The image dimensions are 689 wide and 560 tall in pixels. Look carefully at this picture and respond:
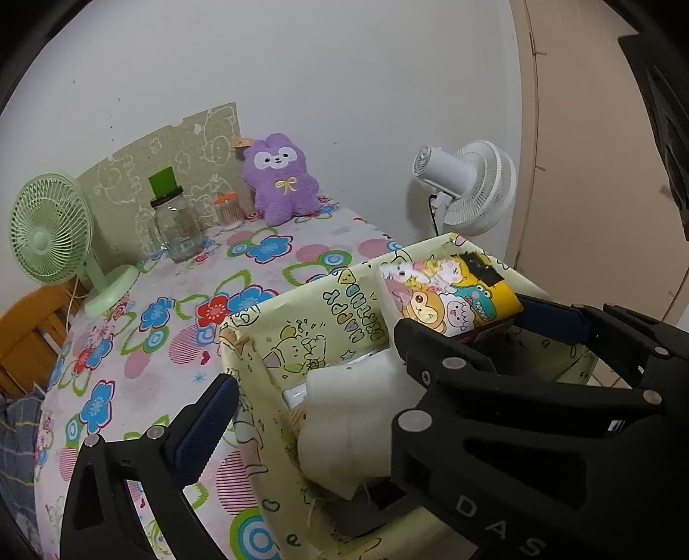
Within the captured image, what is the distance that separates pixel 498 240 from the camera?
1066 mm

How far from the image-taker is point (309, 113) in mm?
514

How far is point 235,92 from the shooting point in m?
0.411

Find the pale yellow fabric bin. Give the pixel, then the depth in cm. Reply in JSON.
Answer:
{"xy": [302, 301], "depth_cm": 16.7}

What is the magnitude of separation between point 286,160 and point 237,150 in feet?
0.462

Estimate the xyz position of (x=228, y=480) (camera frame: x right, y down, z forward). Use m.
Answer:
(-0.095, 0.142, 0.160)

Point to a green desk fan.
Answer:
[47, 232]

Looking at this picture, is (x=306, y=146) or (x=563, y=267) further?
(x=563, y=267)

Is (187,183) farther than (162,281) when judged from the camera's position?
Yes

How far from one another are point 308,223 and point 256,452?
44.4 centimetres

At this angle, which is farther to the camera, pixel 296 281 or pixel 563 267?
pixel 563 267

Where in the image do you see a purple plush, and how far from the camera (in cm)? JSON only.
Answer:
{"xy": [279, 180], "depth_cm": 46.9}

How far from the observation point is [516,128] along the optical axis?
2.435 feet

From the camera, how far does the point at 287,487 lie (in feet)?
0.304

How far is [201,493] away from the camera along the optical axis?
149 mm

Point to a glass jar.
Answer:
(172, 228)

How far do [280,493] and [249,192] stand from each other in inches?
24.68

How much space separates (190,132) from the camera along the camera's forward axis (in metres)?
0.420

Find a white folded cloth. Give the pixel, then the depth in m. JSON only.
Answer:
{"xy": [357, 410], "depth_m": 0.126}

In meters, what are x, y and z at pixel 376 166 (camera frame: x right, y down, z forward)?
(0.080, -0.377, 0.672)

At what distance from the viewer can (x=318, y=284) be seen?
170mm

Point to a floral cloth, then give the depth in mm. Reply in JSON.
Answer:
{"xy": [172, 309], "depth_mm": 334}

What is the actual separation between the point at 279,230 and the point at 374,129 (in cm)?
40.5
